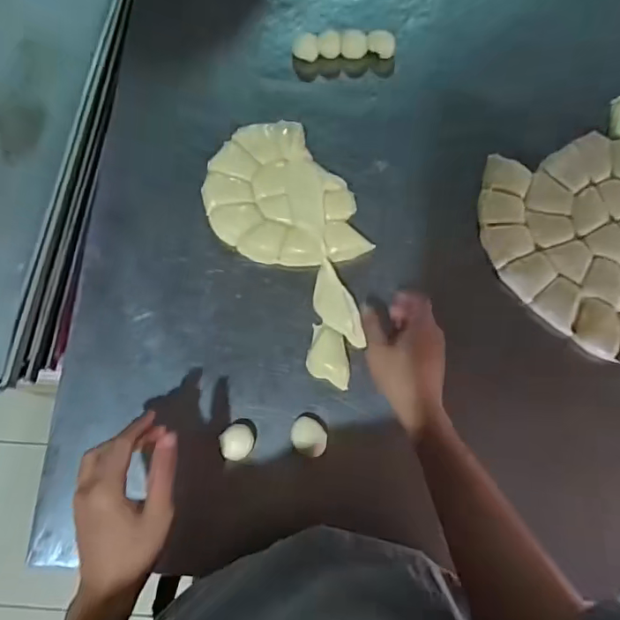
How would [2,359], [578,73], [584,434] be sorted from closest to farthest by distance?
[2,359]
[584,434]
[578,73]

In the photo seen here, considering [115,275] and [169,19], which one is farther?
[169,19]

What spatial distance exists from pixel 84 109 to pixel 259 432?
497 millimetres

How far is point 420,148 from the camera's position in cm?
64.8

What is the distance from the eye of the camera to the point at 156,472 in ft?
1.326

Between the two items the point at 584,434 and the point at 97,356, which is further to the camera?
the point at 584,434

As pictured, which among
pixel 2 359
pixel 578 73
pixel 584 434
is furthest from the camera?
pixel 578 73

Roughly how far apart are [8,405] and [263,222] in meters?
1.325

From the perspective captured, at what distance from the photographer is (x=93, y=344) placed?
57.8cm

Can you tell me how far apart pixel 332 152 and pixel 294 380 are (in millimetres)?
308

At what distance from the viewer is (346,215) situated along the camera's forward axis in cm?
62.9

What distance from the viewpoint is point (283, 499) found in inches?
22.75

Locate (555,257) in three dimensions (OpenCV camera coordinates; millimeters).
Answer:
(298, -63, 610)

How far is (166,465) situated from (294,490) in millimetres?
216

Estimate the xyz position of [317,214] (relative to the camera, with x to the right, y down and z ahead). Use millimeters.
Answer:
(10, -116, 608)

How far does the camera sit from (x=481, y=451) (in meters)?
0.773

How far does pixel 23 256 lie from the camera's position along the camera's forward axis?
64.6cm

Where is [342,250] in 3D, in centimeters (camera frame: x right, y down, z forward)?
(4.0, -7.2, 61.1)

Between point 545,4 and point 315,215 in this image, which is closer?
point 315,215

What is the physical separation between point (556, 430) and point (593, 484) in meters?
0.080

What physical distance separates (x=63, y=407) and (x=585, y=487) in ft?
2.144

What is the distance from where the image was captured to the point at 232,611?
1.066 feet

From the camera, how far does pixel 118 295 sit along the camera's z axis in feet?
1.951
